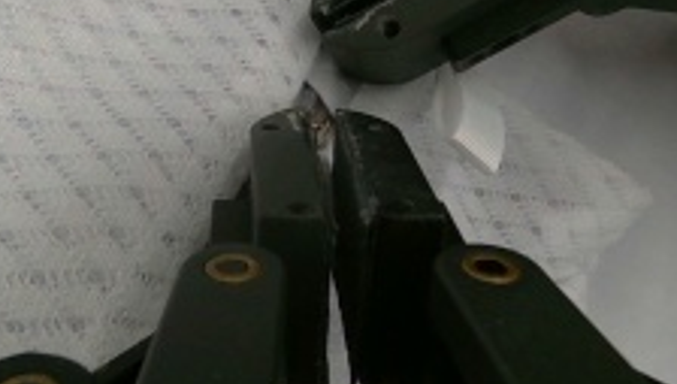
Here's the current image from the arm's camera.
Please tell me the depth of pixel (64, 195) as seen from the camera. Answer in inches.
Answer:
The distance from the camera to pixel (64, 195) is 4in.
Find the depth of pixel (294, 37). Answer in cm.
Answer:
Pixel (294, 37) sits 13cm from the camera.
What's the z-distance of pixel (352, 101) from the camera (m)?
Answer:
Pixel (352, 101) sits 0.13m from the camera.
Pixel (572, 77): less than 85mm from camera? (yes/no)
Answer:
no
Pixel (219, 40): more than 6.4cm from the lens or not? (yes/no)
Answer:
yes
